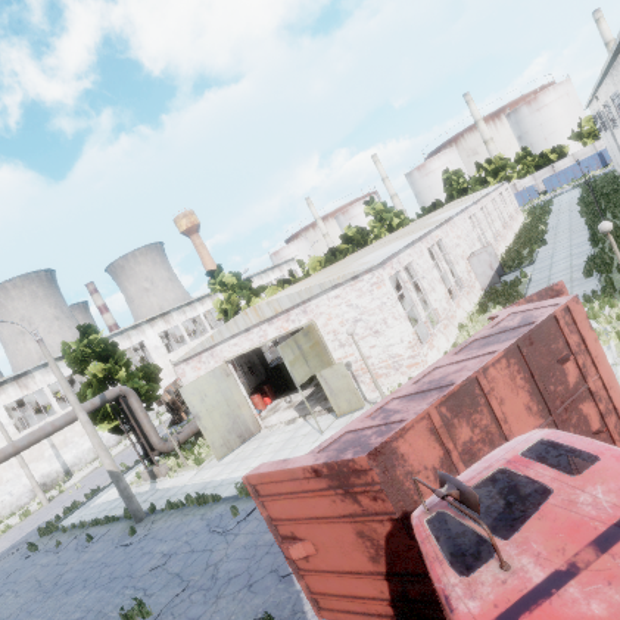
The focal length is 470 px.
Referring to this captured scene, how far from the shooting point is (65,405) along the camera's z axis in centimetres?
6320

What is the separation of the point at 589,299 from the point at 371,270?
8065 mm

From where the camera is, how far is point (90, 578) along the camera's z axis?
15312mm

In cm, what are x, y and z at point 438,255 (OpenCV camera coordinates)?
(668, -278, 2592)

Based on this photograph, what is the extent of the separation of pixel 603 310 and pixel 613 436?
8.78 m

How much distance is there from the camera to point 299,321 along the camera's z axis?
67.0ft

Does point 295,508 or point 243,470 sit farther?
point 243,470

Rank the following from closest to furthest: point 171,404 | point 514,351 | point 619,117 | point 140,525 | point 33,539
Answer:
point 514,351 < point 140,525 < point 33,539 < point 619,117 < point 171,404

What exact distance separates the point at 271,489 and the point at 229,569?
5.42 m

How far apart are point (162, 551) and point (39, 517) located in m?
20.0

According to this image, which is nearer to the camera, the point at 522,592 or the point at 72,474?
the point at 522,592

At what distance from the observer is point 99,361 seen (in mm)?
25361

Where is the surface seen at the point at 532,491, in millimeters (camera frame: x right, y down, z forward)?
(2434, 2021, 5318)

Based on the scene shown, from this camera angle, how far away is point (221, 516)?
1513cm

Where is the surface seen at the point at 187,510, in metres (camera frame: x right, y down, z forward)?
(-4.72, 7.73, 17.31)

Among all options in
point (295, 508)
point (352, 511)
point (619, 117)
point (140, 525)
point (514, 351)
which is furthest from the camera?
point (619, 117)

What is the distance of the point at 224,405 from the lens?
73.2 ft

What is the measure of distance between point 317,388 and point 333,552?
18403mm

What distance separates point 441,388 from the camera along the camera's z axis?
7934 mm

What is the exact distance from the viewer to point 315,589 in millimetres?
8254

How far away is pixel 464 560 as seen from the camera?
503cm

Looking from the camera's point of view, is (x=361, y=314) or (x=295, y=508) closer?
(x=295, y=508)

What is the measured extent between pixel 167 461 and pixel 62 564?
7869 millimetres
